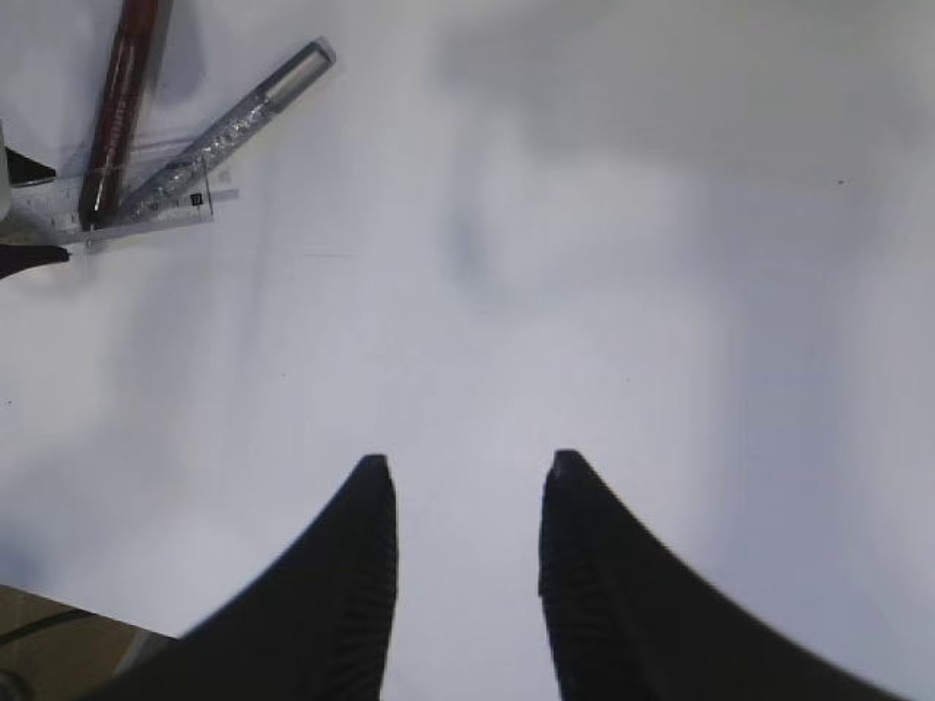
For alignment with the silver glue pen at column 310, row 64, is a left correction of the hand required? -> Yep.
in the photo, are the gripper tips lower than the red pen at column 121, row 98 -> Yep.
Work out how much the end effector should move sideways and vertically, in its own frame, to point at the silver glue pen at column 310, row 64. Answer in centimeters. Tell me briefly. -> Shift 6.0 centimeters left and 4.7 centimeters up.
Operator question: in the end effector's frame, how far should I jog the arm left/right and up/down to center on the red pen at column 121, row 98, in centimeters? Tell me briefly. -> Move the gripper 14.9 centimeters left and 3.1 centimeters up.
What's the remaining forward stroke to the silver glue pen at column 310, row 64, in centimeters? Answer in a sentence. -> Counting only the direction the gripper points, the silver glue pen at column 310, row 64 is ahead of the jaw tips by 22.5 centimeters.
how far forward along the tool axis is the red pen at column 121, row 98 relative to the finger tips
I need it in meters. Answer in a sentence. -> Along the gripper's pointing direction, the red pen at column 121, row 98 lies ahead of the fingertips by 0.242 meters.
